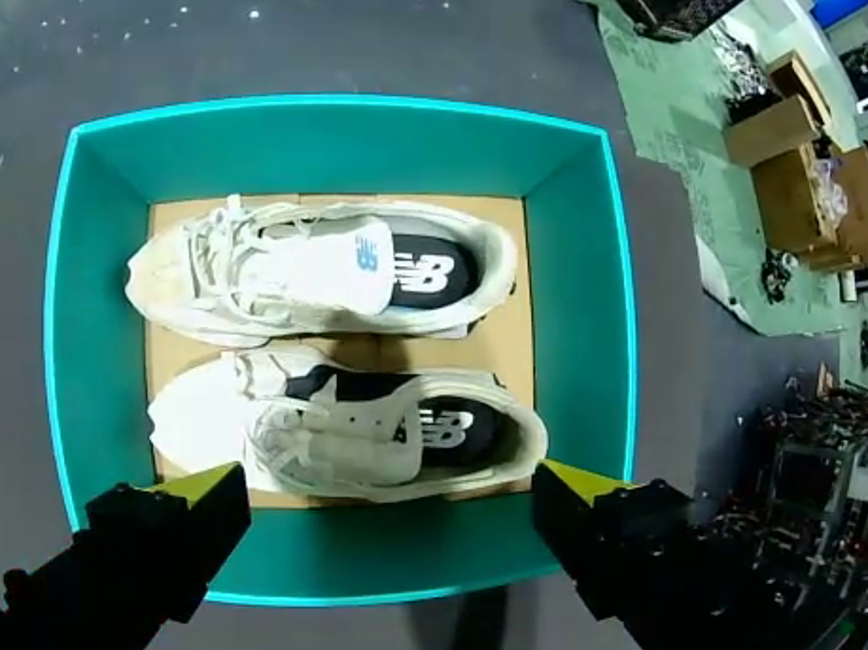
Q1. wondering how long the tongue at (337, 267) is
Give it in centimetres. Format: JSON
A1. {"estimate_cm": 8}

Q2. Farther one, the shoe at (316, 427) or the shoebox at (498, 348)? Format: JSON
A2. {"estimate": "shoebox"}

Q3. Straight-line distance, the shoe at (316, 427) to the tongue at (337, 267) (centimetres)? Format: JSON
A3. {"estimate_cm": 10}

